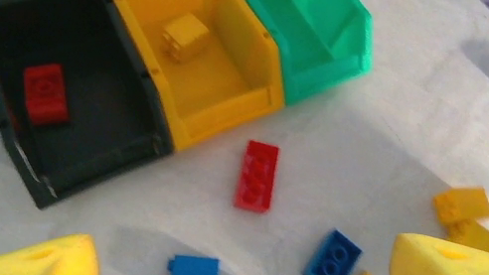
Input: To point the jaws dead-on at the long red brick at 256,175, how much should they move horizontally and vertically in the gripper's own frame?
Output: Right by 0.015 meters, down by 0.148 meters.
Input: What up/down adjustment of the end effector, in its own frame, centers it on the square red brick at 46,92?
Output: Down by 0.074 meters.
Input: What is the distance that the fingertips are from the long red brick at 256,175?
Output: 0.281 meters.
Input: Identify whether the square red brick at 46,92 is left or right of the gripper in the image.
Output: Left.
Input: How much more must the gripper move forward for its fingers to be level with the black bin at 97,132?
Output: 0.262 meters.
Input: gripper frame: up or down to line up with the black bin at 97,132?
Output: Down.
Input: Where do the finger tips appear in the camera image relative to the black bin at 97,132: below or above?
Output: Below.
